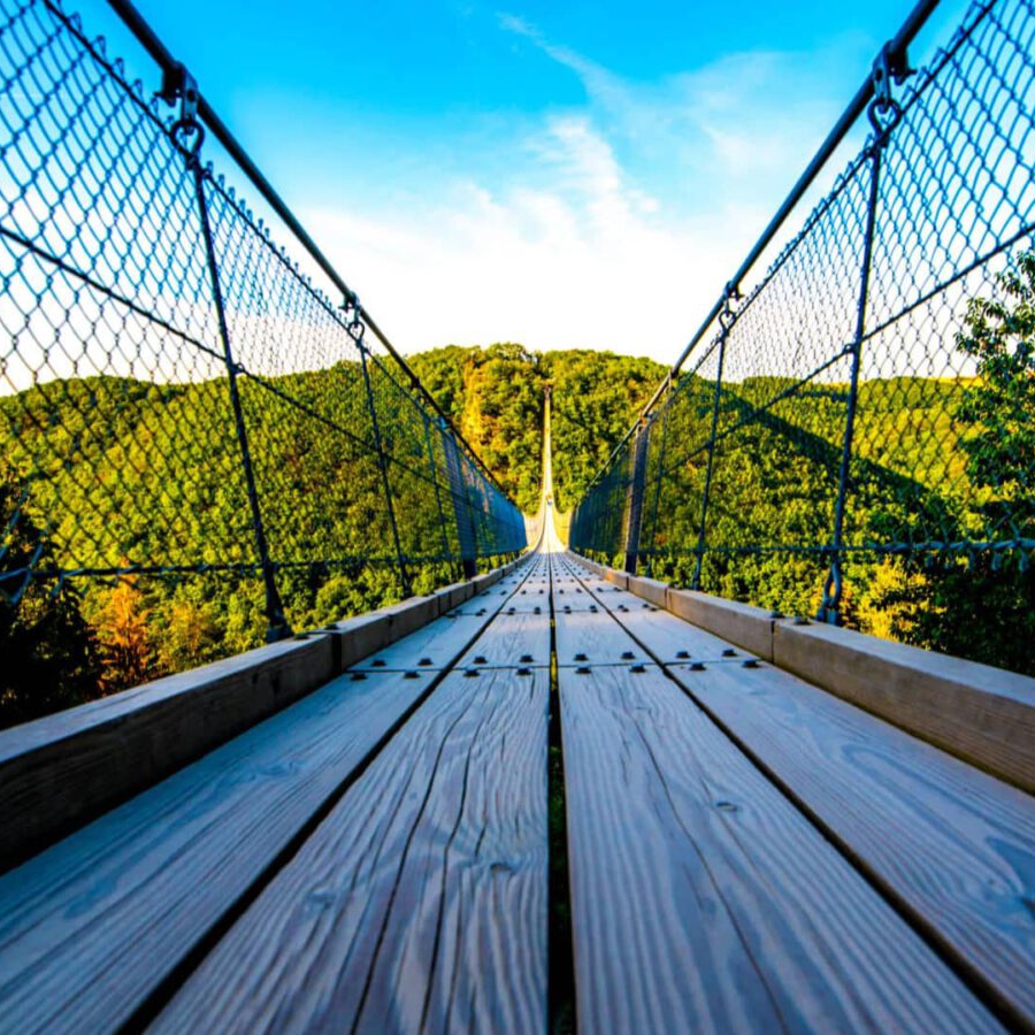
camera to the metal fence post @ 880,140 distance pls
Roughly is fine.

About 1.7 m from the camera.

